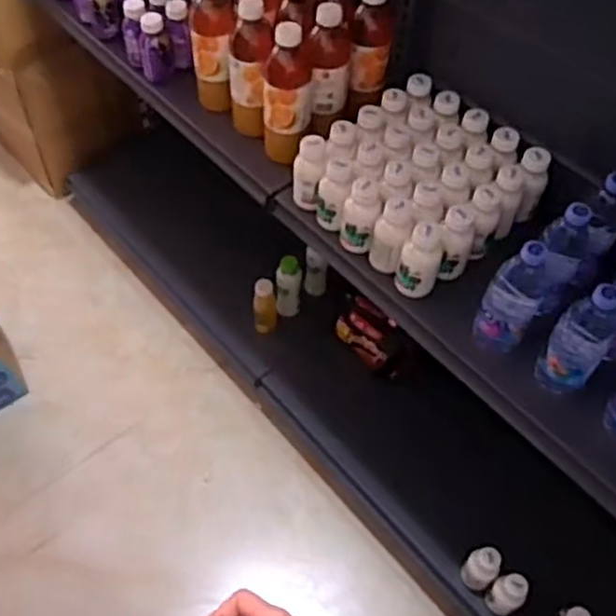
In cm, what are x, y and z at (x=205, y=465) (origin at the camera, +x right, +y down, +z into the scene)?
(-24.9, 38.2, 170.1)

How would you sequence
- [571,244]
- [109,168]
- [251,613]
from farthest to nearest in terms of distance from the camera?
[109,168], [571,244], [251,613]

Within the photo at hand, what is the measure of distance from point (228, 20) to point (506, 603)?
1.196 metres

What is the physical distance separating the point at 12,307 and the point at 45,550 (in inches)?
28.84

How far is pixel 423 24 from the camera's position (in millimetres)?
1205

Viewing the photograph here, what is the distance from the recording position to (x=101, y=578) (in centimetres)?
157.1

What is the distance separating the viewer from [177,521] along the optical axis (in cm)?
164.2

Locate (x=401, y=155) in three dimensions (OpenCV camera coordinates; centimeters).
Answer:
(14.7, -24.3, 113.2)

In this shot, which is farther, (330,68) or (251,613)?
(330,68)

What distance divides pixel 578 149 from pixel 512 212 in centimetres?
17.4

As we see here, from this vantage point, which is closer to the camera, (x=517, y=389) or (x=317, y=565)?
(x=517, y=389)

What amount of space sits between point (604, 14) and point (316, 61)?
0.435 metres

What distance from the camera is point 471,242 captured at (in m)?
1.081

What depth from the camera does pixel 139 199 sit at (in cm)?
228.2

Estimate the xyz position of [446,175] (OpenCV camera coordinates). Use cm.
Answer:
(21.4, -20.5, 110.8)

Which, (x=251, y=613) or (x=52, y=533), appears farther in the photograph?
(x=52, y=533)

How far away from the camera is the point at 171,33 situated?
4.391 feet

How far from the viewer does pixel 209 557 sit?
63.60 inches

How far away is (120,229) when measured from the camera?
2.248 m

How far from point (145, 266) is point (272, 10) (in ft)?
3.740

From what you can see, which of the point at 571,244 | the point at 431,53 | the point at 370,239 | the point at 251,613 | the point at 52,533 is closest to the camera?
the point at 251,613

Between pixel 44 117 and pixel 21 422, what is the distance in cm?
90.3

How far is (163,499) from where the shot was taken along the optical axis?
1.662 metres
